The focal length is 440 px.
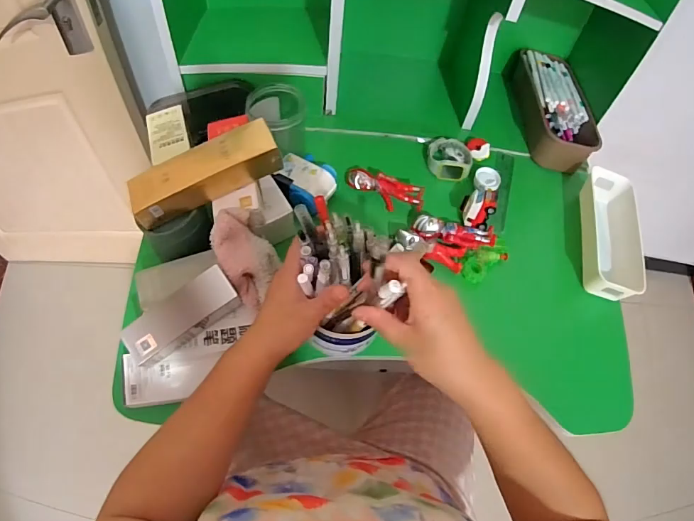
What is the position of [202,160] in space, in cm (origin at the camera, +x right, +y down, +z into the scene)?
(-15.6, -11.1, 45.0)

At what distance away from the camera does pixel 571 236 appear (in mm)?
616

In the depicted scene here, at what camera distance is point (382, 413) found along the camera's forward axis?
682 millimetres

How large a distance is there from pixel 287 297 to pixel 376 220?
225 mm

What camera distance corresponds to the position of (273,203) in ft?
1.716

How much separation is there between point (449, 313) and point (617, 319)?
38.6 cm

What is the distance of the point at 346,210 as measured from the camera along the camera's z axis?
589 mm

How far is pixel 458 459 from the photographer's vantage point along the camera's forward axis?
60.5 centimetres

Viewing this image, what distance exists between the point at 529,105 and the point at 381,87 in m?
0.257

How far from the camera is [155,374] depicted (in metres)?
0.465

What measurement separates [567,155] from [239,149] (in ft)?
1.649

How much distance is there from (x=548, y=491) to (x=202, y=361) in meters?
0.394

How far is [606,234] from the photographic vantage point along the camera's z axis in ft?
2.074

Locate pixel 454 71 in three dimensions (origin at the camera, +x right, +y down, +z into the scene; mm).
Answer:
(196, -350, 733)

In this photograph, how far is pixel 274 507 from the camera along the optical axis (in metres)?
0.325

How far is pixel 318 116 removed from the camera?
2.201ft

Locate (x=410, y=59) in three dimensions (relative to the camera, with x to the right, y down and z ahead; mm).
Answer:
(112, -360, 715)
